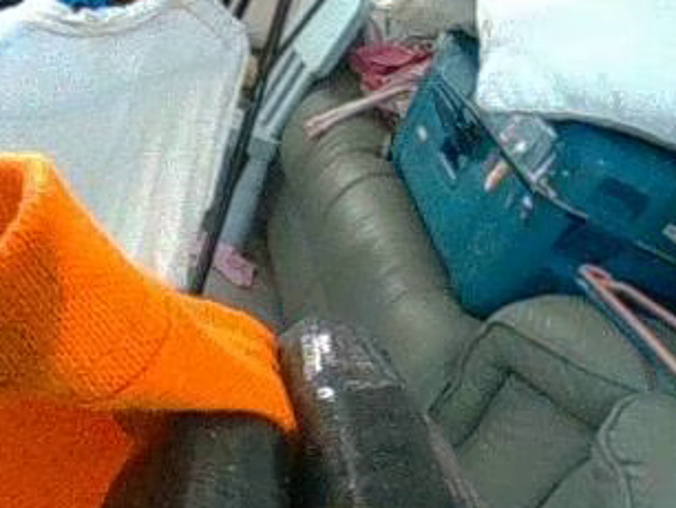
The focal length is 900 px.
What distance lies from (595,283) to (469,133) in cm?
36.7

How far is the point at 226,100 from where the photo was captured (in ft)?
2.275

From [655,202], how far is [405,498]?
107.8cm

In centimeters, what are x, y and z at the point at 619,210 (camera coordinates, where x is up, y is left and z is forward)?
(4.5, -31.3, 107.6)

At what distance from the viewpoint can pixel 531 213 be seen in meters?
1.089

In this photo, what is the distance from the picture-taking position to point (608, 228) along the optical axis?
42.52 inches

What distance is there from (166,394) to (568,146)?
1.055m

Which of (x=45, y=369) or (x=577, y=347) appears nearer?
(x=45, y=369)

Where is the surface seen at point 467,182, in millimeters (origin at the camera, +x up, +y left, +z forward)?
(94, -170, 1261)

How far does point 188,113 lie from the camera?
0.662 meters

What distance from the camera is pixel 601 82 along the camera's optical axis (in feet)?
3.520

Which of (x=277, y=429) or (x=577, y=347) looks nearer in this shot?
(x=277, y=429)

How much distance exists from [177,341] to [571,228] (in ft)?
3.435

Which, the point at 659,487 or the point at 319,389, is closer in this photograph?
the point at 319,389

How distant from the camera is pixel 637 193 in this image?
1.076m

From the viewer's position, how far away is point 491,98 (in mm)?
1066

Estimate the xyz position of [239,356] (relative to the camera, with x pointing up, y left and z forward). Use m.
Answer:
(-0.009, 0.008, 0.075)

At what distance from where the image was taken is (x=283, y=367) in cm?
8.6

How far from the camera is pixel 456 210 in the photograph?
4.162ft

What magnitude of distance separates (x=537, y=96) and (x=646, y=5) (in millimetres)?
175
